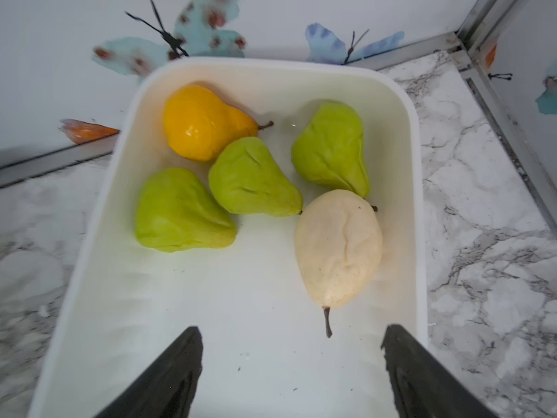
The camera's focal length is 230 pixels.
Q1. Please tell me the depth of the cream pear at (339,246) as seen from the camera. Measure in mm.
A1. about 170 mm

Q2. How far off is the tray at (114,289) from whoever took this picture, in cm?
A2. about 20.5 cm

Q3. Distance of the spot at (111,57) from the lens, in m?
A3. about 0.231 m

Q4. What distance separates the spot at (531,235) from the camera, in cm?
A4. about 22.2 cm

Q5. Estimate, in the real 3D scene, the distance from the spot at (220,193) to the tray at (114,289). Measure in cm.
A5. about 12.0 cm

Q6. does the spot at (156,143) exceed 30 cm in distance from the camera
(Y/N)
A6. N

